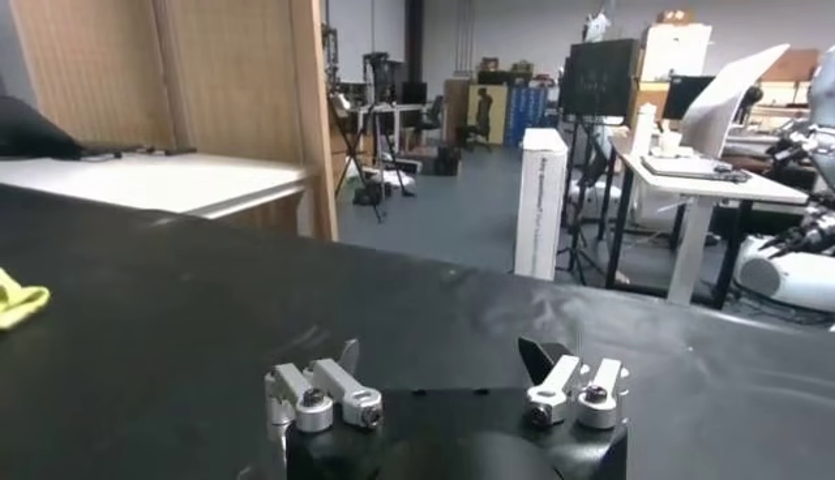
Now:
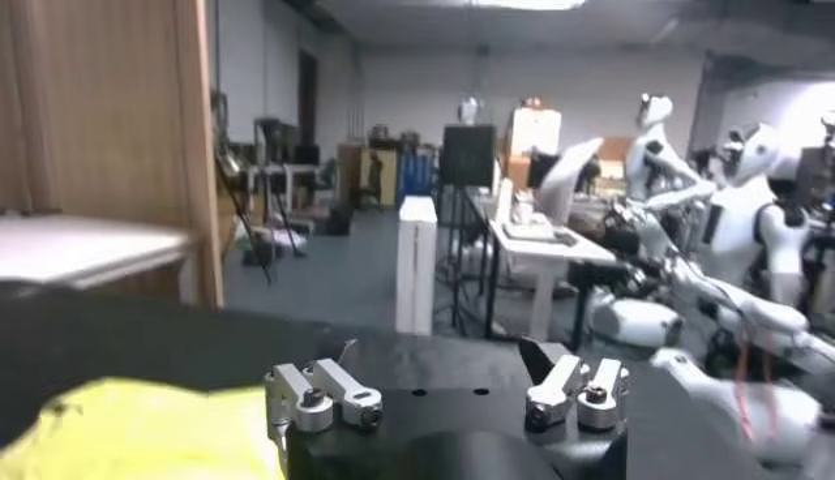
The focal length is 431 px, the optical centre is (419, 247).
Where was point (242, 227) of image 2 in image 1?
[353, 167]
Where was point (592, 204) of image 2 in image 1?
[748, 136]
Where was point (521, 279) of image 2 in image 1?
[647, 225]
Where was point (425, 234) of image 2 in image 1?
[553, 166]
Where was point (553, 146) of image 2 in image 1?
[698, 69]
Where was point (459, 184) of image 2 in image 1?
[582, 116]
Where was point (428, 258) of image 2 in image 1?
[555, 194]
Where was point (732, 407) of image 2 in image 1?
out of view
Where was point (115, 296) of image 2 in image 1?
[238, 227]
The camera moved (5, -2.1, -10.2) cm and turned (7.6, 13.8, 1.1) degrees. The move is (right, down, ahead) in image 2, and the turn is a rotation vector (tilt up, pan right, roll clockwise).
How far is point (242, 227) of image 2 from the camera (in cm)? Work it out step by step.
In image 1: (353, 167)
Lens distortion: small
Corrected for the turn = (353, 167) rotated by (-7.6, -13.8, -1.1) degrees = (241, 224)
Disparity in y = 224 - 227 = -3 px, too small to triangulate
Estimated depth ≈ 442.3 cm
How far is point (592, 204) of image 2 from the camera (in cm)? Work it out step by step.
In image 1: (748, 136)
Lens distortion: small
Corrected for the turn = (748, 136) rotated by (-7.6, -13.8, -1.1) degrees = (600, 202)
Disparity in x = 600 - 592 = 8 px, too small to triangulate
Estimated depth ≈ 353.2 cm
